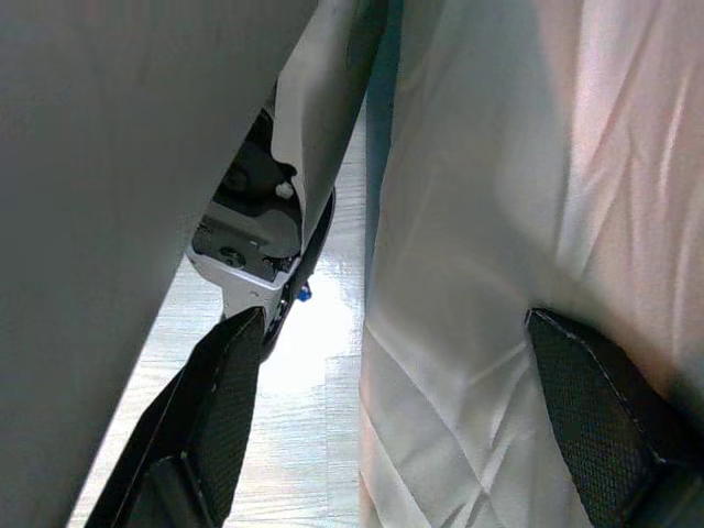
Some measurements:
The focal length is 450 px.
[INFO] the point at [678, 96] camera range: 0.078 m
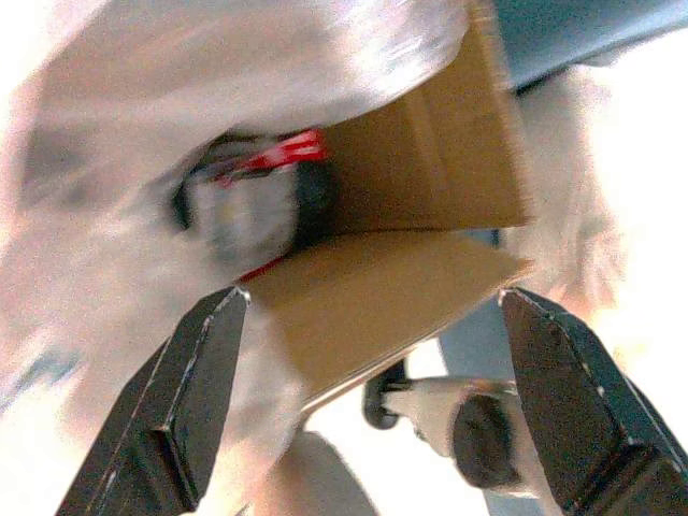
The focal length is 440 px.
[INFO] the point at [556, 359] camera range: 0.085 m
